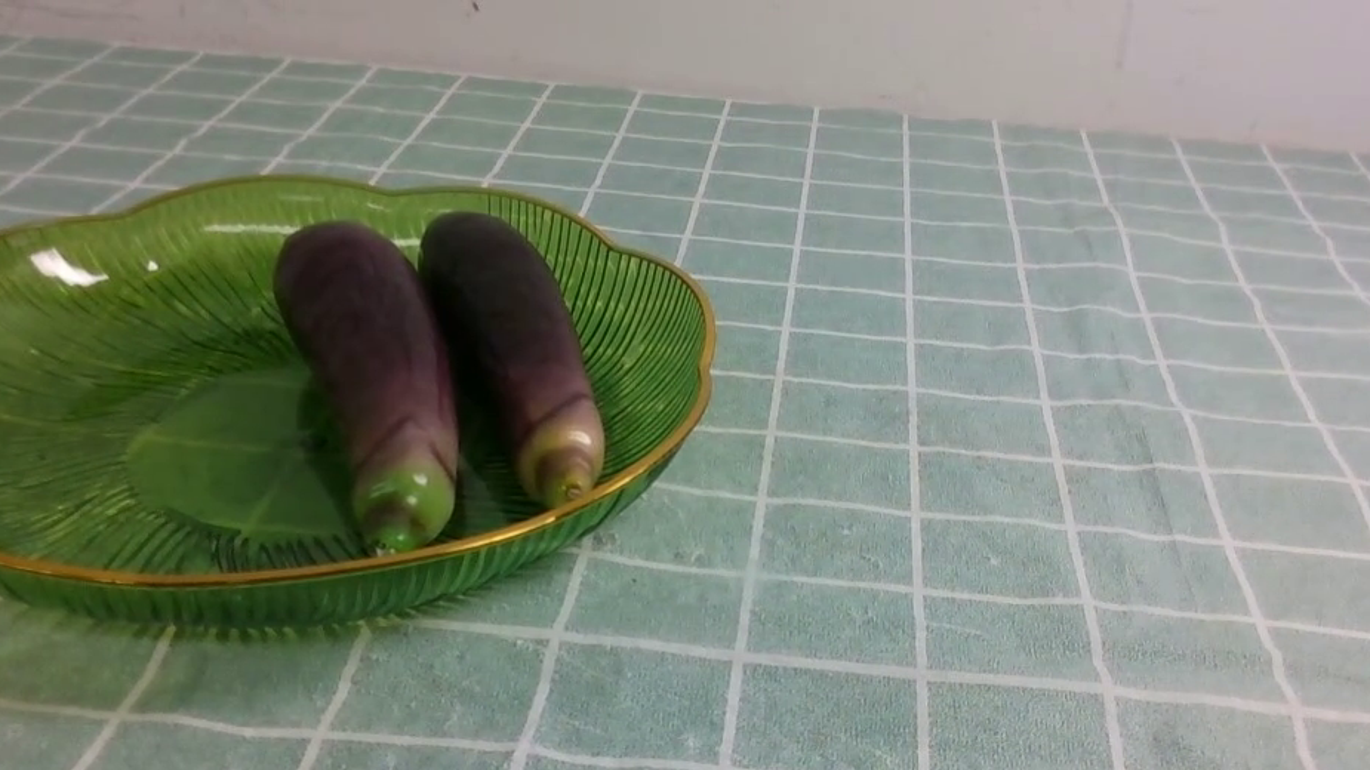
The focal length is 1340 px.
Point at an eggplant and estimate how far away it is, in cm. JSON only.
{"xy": [353, 305], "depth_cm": 41.6}
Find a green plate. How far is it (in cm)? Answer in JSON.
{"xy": [70, 427], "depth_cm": 42.3}
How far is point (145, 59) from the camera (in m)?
0.737
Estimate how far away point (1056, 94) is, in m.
0.747
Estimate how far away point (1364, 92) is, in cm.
73.2
